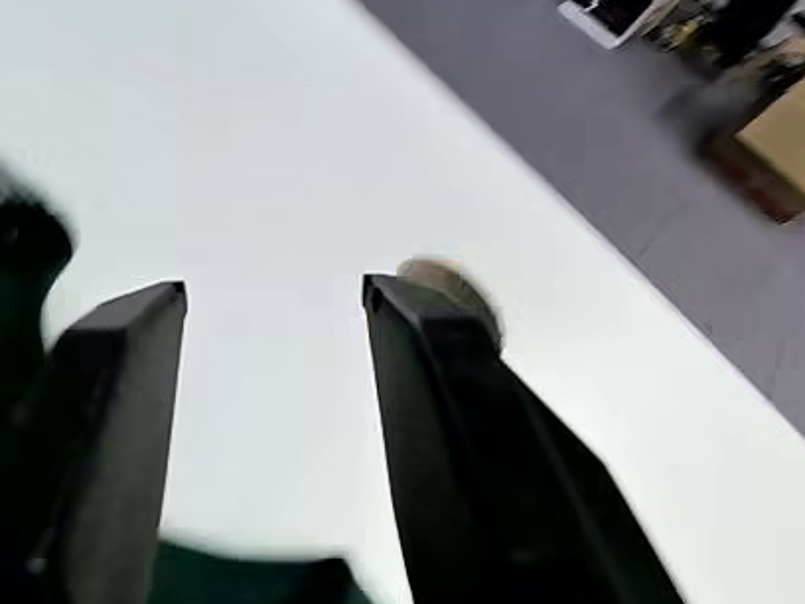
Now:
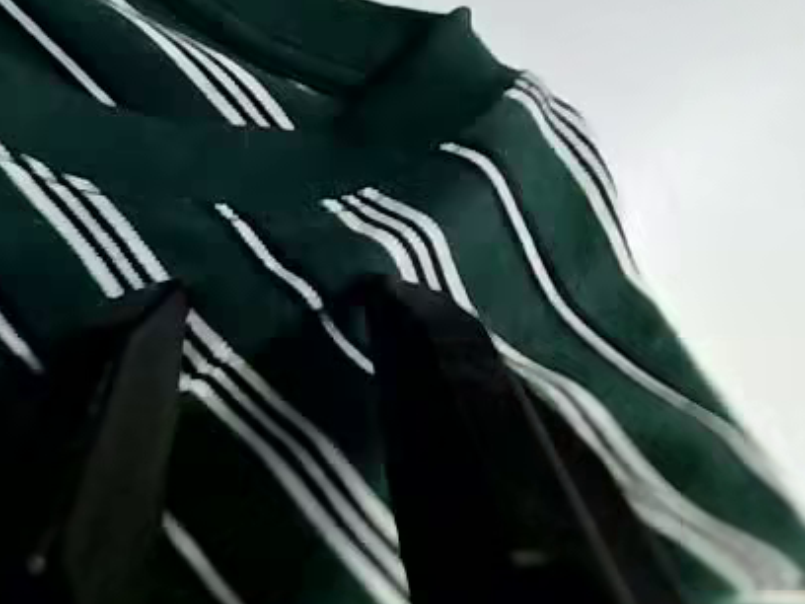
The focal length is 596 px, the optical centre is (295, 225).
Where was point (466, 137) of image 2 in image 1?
out of view
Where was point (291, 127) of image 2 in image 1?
out of view
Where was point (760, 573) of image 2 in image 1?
out of view
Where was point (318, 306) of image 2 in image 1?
out of view
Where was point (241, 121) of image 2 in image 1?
out of view
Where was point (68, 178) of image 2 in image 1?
out of view
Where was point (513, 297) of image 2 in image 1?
out of view
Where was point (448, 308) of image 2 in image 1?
on the gripper
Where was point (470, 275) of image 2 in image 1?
out of view
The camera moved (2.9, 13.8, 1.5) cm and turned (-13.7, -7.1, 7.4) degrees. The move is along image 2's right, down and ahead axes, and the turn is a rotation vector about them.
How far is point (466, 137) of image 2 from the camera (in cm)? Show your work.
In image 1: out of view, so can't triangulate
Depth ~ 12.3 cm
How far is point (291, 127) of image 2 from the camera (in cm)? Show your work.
In image 1: out of view, so can't triangulate
Depth ~ 12.2 cm
